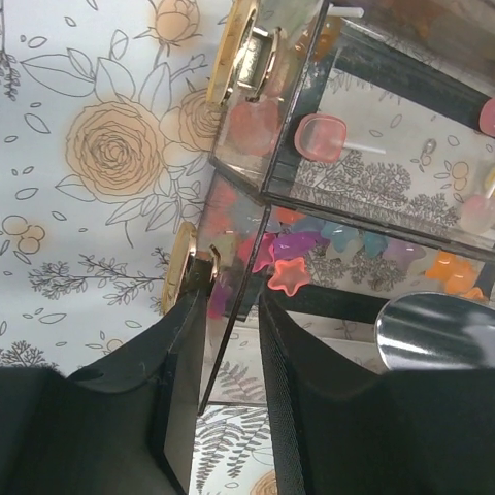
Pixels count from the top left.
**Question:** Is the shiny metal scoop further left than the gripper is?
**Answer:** No

